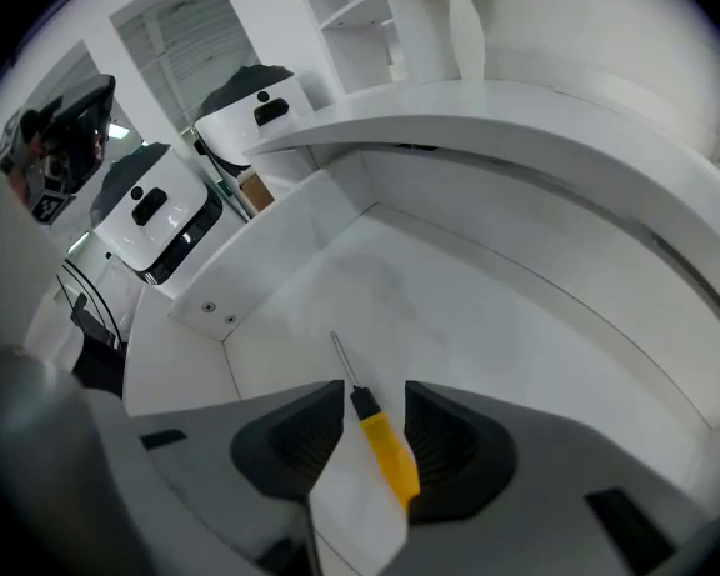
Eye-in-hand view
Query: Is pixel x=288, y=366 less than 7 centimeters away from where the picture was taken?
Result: no
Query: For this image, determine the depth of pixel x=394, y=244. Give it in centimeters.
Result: 19.6 centimeters
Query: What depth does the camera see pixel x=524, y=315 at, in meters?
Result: 0.115 meters
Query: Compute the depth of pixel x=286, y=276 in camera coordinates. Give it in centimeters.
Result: 22.2 centimeters
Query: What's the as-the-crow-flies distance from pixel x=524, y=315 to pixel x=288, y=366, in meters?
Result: 0.207 meters
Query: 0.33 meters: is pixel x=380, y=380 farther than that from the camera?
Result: no
